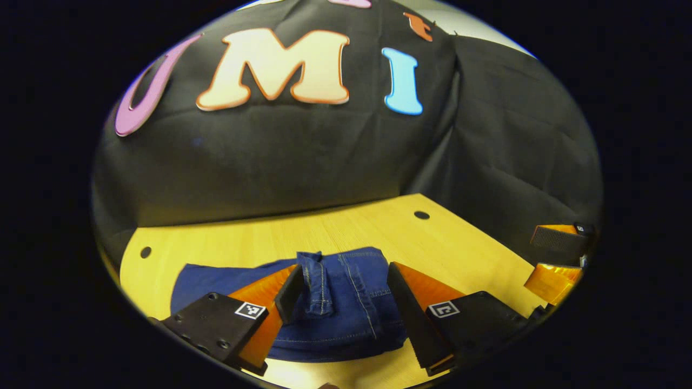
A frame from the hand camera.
Query: distance from camera to the spot at 380,141? Tell me briefly.
Result: I'd say 0.440 metres.
Query: Of the two, the spot at 278,202 and the spot at 420,159, which is closest to the camera? Tell me briefly.
Result: Should be the spot at 278,202.
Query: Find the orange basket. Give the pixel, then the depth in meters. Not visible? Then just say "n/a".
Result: n/a
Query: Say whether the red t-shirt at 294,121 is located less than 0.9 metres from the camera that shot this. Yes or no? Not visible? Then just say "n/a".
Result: n/a
Query: Is a yellow wooden table in the frame? Yes or no?
Result: Yes.
